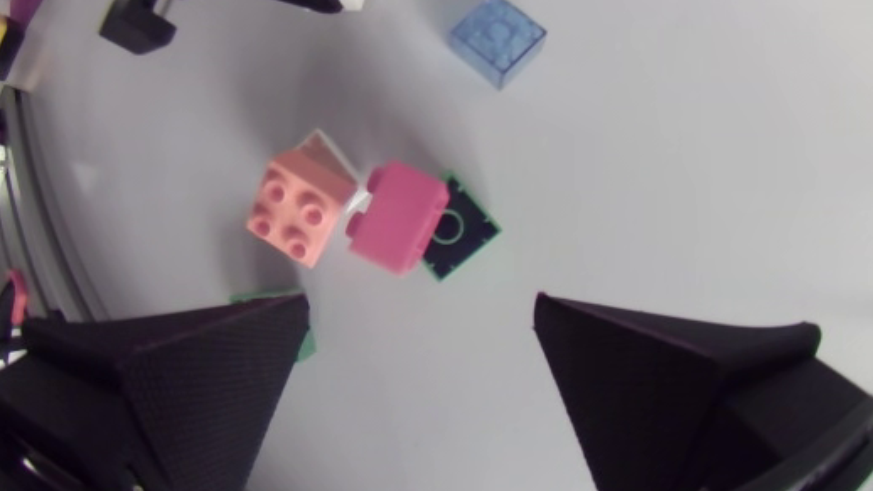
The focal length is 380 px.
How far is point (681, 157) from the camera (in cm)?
15.9
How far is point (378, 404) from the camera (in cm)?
16.5
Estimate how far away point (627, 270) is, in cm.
15.8
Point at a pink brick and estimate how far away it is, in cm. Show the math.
Location: (391, 230)
Endpoints: (375, 262), (417, 171)
Apparent span = √((417 − 375)² + (262 − 171)²) = 100 px
Real span ≈ 3.0 cm
Distance = focal length × real span ÷ apparent span = 380 × 3.0 ÷ 100 = 11.4 cm
